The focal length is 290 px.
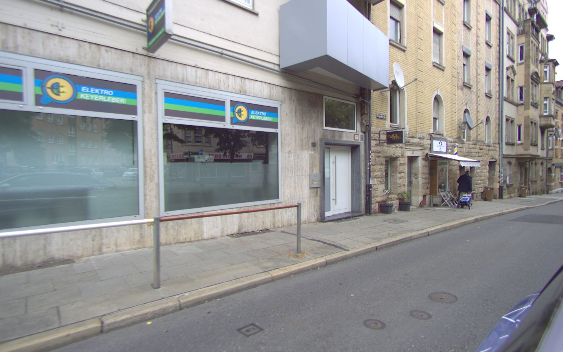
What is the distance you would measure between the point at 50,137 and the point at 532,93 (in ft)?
100

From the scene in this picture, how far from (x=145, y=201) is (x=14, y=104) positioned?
2.41 meters

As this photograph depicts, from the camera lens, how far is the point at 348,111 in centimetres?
1072

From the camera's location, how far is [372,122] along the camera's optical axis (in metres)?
10.2

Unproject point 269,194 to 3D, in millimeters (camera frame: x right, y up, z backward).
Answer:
(-222, -547, -7764)

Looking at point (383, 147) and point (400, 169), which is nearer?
point (383, 147)

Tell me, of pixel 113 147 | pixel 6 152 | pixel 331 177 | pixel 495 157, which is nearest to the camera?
pixel 6 152

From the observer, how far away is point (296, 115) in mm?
8206

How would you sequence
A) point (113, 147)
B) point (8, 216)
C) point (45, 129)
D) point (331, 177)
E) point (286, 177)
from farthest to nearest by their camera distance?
point (331, 177), point (286, 177), point (113, 147), point (45, 129), point (8, 216)

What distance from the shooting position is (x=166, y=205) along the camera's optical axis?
588 centimetres

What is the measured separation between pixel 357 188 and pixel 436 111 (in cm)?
776

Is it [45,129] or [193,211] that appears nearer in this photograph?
[45,129]

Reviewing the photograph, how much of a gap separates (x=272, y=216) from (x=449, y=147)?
1200cm

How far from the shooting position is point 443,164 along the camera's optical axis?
14782mm

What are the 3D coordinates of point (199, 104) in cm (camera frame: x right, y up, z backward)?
(-171, 143, -634)

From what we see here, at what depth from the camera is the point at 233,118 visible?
6.91 metres

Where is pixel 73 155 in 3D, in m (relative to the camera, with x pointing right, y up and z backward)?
(-3.68, 0.31, -5.25)

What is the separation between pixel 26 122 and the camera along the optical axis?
4841mm

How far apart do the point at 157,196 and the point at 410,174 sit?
11638 mm

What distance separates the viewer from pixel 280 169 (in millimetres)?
7875

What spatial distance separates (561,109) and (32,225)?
49.8m

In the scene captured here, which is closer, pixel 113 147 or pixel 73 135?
pixel 73 135

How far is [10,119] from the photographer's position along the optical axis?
4706 mm
